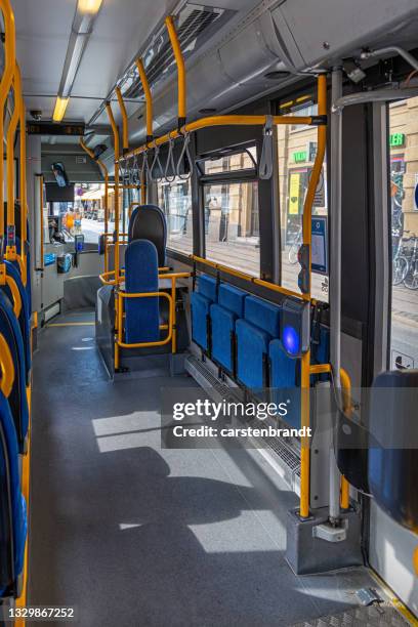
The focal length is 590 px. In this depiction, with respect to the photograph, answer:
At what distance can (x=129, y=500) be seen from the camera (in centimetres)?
373

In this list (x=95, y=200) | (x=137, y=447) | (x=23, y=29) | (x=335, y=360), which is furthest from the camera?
(x=95, y=200)

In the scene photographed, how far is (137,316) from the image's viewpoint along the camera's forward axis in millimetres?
5930

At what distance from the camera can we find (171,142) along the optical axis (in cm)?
372

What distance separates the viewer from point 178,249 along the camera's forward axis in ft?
25.0

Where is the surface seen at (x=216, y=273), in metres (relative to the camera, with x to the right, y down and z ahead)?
(0.07, -0.39, 5.65)

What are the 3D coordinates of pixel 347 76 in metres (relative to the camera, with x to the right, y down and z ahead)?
(0.63, -1.07, 2.67)

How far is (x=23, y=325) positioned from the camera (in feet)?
9.59

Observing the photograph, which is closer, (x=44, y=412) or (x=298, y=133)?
(x=298, y=133)

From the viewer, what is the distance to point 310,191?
2.75m

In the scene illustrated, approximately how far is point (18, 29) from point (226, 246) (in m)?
2.62

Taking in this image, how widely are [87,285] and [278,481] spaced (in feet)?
23.9

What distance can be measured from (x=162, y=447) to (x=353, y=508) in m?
1.87

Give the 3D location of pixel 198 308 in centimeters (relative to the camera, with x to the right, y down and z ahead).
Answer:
(-11, -5, 577)

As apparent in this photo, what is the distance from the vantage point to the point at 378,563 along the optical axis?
9.67 ft

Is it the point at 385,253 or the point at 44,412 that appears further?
the point at 44,412

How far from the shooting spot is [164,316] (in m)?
6.46

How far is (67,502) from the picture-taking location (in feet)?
12.1

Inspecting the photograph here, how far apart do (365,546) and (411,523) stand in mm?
1938

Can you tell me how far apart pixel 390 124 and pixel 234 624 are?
7.90 feet

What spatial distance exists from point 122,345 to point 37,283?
2835mm

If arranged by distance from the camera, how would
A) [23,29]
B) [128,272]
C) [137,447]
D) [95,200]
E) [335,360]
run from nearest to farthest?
1. [335,360]
2. [23,29]
3. [137,447]
4. [128,272]
5. [95,200]

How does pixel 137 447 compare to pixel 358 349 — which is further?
pixel 137 447
